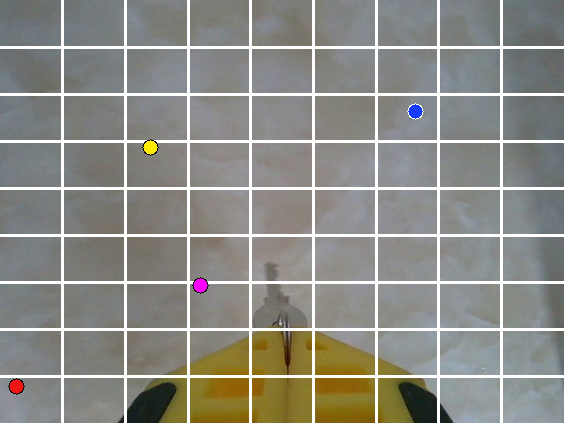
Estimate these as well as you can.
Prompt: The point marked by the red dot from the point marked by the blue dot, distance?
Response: approximately 0.293m

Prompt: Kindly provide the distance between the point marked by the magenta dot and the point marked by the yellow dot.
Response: approximately 0.088m

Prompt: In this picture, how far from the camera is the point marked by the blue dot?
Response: approximately 0.202m

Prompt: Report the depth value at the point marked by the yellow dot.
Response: approximately 0.207m

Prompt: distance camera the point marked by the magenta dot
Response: approximately 0.207m

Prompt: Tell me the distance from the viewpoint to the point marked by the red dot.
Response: approximately 0.211m

